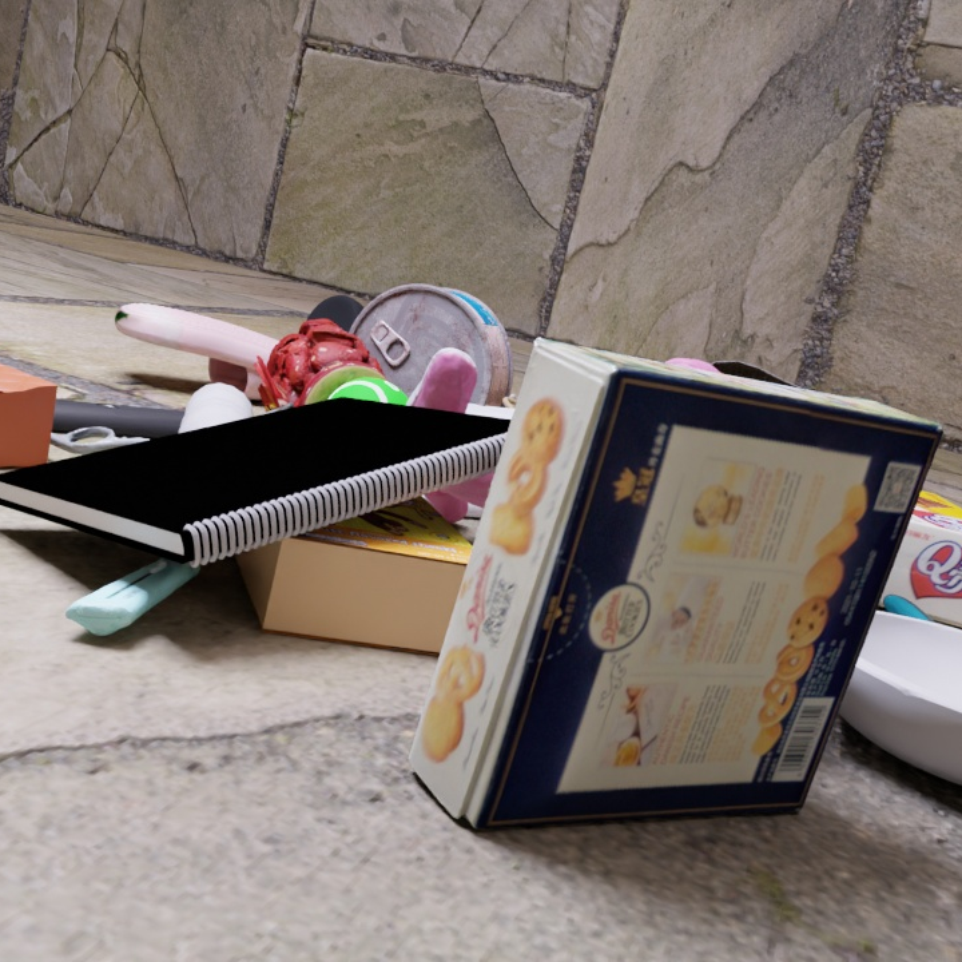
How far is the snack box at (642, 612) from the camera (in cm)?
39.0
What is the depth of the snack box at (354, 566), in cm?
54.7
